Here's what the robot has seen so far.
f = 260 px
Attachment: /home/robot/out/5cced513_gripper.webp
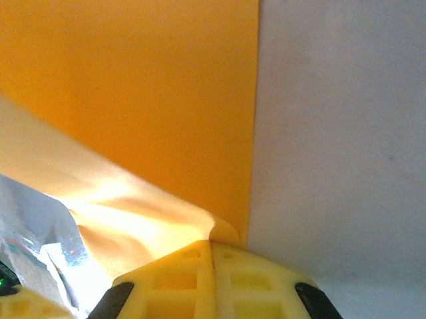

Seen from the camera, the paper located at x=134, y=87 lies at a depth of 7.1cm.
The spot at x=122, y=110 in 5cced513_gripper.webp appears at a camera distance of 7.7cm.
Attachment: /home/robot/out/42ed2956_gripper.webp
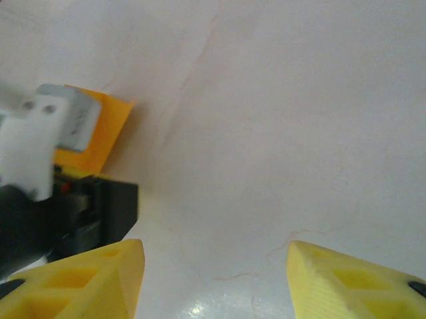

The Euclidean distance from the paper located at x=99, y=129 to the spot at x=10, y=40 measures 44.6cm.
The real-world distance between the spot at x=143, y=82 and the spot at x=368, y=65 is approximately 21.3cm.
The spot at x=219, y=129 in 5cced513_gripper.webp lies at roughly 6.3cm from the camera.
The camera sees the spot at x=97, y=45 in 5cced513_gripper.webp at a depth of 7.1cm.
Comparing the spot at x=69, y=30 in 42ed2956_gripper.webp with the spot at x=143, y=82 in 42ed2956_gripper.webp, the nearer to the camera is the spot at x=143, y=82 in 42ed2956_gripper.webp.
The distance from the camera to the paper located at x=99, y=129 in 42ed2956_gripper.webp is 29.2cm.
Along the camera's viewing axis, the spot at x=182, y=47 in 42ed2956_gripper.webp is 25.4cm out.
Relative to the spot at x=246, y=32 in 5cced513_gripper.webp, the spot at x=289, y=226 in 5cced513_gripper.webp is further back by 2.1cm.
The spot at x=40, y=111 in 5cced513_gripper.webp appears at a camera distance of 10.0cm.
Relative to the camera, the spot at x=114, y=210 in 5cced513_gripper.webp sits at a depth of 11.3cm.
